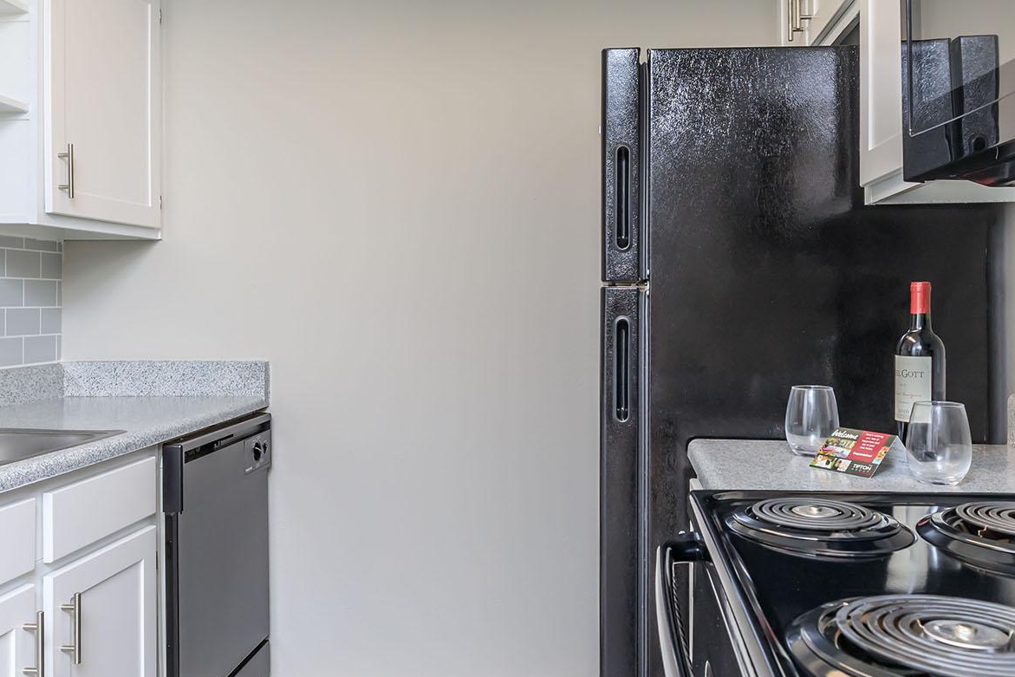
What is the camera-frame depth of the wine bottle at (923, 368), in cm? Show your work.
Edges: (926, 281), (900, 436)
Physical size across the view ≈ 27.7 cm
Size in pixels = √((926 - 900)² + (436 - 281)²) = 157 px
Focal length ≈ 1020 px
Depth = focal length · physical size / size in pixels = 1020 · 27.7 / 157 = 180.0 cm
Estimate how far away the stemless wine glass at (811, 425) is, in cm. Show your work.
Edges: (811, 385), (811, 457)
Physical size across the view ≈ 11.7 cm
Size in pixels = 457 - 385 = 72 px
Depth = focal length · physical size / size in pixels = 1020 · 11.7 / 72 = 165.8 cm
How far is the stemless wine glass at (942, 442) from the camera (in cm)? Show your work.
Edges: (938, 400), (938, 484)
Physical size across the view ≈ 11.9 cm
Size in pixels = 484 - 400 = 84 px
Depth = focal length · physical size / size in pixels = 1020 · 11.9 / 84 = 144.5 cm
